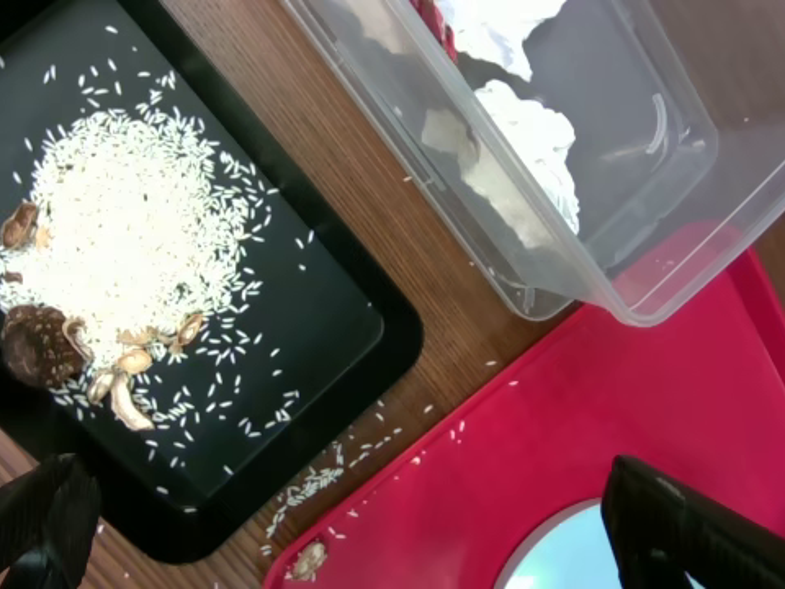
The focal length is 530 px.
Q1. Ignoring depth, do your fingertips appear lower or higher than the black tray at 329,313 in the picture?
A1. Lower

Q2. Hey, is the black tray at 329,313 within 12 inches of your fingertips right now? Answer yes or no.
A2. Yes

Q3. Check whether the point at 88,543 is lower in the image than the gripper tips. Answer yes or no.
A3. Yes

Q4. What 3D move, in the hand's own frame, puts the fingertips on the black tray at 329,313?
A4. 0.5 inches to the left, 3.0 inches down and 8.2 inches forward

